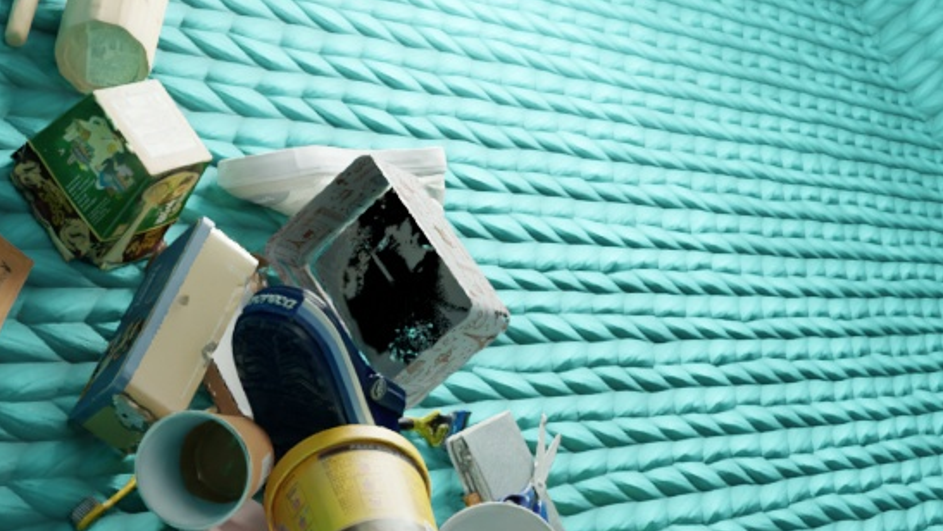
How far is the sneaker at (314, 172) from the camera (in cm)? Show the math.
Edges: (219, 185), (447, 166)
Real size across the view ≈ 20.4 cm
Apparent size = √((447 - 219)² + (185 - 166)²) = 229 px
Focal length ≈ 1580 px
Distance = focal length × real size / apparent size = 1580 × 20.4 / 229 = 140.8 cm
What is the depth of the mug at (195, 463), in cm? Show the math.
Edges: (134, 464), (272, 464)
Real size across the view ≈ 9.4 cm
Apparent size = 272 - 134 = 138 px
Distance = focal length × real size / apparent size = 1580 × 9.4 / 138 = 107.6 cm
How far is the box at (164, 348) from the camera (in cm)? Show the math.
Edges: (226, 234), (109, 445)
Real size across the view ≈ 17.4 cm
Apparent size = √((226 - 109)² + (445 - 234)²) = 241 px
Distance = focal length × real size / apparent size = 1580 × 17.4 / 241 = 114.1 cm
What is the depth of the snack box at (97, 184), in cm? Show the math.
Edges: (42, 227), (189, 124)
Real size across the view ≈ 13.7 cm
Apparent size = √((189 - 42)² + (227 - 124)²) = 179 px
Distance = focal length × real size / apparent size = 1580 × 13.7 / 179 = 120.9 cm
